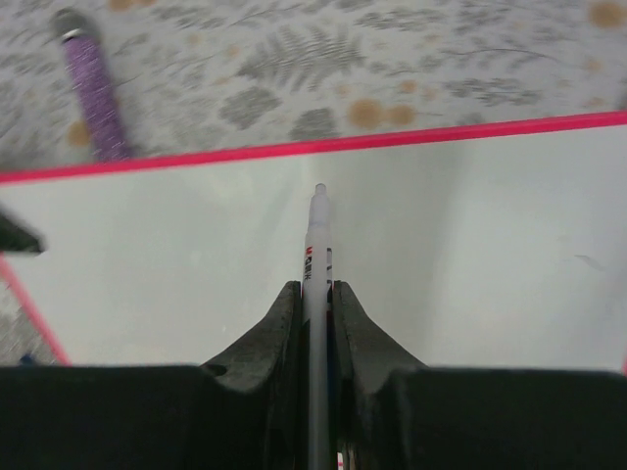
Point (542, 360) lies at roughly 261 mm from the camera.
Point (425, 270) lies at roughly 244 mm from the camera.
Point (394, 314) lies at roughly 260 mm from the camera.
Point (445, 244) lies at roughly 236 mm from the camera.
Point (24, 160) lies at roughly 543 mm from the camera.
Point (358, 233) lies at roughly 238 mm from the camera.
